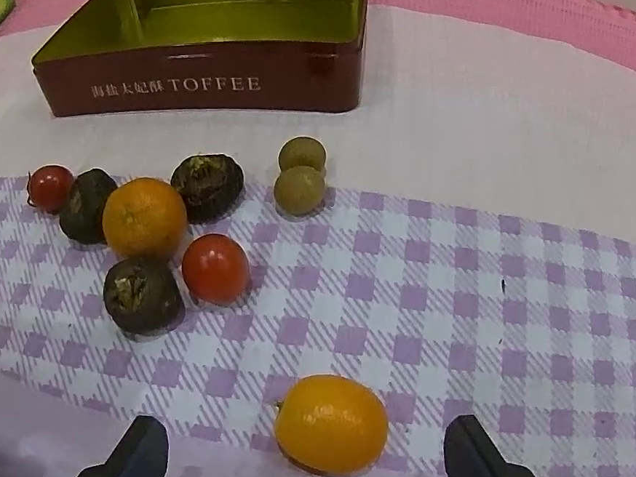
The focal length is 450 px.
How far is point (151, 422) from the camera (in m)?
0.105
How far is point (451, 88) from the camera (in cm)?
28.5
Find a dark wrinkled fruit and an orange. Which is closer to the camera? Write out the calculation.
Dark wrinkled fruit: at (207, 182), depth ≈ 21.6 cm
Orange: at (332, 425), depth ≈ 15.4 cm
Depths: 15.4 < 21.6
Closer: orange
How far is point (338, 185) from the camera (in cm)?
23.9
